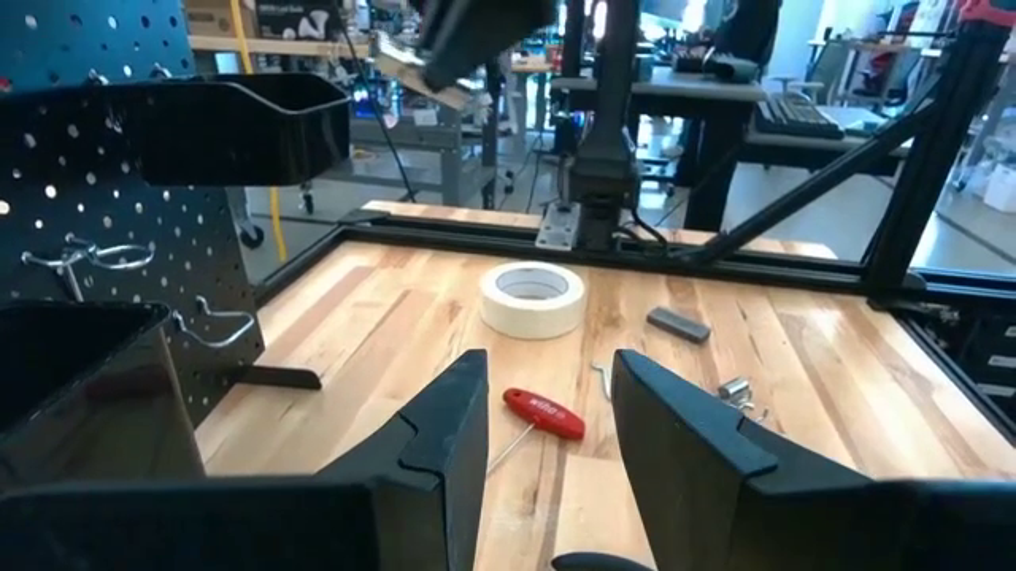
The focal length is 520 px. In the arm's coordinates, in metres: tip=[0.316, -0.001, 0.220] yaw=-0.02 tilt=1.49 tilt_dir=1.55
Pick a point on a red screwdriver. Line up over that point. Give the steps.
Red screwdriver: at (548, 417)
Spot straight below the gripper: below the image
Gap right in the image ~ 0.024 m
Gap up in the image ~ 0.246 m
Image right, in the arm's axes = (cos(yaw), sin(yaw)) = (cos(-0.02), sin(-0.02)) = (1.000, -0.020)
Image up, in the arm's axes = (-sin(yaw), cos(yaw)) = (0.020, 1.000)
Move = gap right * image right + gap up * image up = 0.024 * (1.000, -0.020) + 0.246 * (0.020, 1.000) = (0.029, 0.246) m
Target = tip + move = (0.316, -0.001) + (0.029, 0.246) = (0.345, 0.245) m
Length of the move = sqrt(0.029**2 + 0.246**2) = 0.248 m
Already lined up (within 0.02 m)? 0.248 >= 0.02, so no
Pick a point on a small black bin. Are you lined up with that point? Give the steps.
Small black bin: at (92, 417)
Spot straight below the gripper: below the image
Gap right in the image ~ -0.158 m
Gap up in the image ~ 0.053 m
Image right, in the arm's axes = (cos(yaw), sin(yaw)) = (cos(-0.02), sin(-0.02)) = (1.000, -0.020)
Image up, in the arm's axes = (-sin(yaw), cos(yaw)) = (0.020, 1.000)
Move = gap right * image right + gap up * image up = -0.158 * (1.000, -0.020) + 0.053 * (0.020, 1.000) = (-0.157, 0.056) m
Target = tip + move = (0.316, -0.001) + (-0.157, 0.056) = (0.159, 0.055) m
Length of the move = sqrt((-0.157)**2 + 0.056**2) = 0.167 m
Lined up (within 0.02 m)? 0.167 >= 0.02, so no
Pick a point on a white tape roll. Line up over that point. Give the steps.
White tape roll: at (537, 316)
Spot straight below the gripper: below the image
Gap right in the image ~ 0.019 m
Gap up in the image ~ 0.382 m
Image right, in the arm's axes = (cos(yaw), sin(yaw)) = (cos(-0.02), sin(-0.02)) = (1.000, -0.020)
Image up, in the arm's axes = (-sin(yaw), cos(yaw)) = (0.020, 1.000)
Move = gap right * image right + gap up * image up = 0.019 * (1.000, -0.020) + 0.382 * (0.020, 1.000) = (0.027, 0.382) m
Target = tip + move = (0.316, -0.001) + (0.027, 0.382) = (0.343, 0.381) m
Length of the move = sqrt(0.027**2 + 0.382**2) = 0.383 m
Already lined up (within 0.02 m)? 0.383 >= 0.02, so no
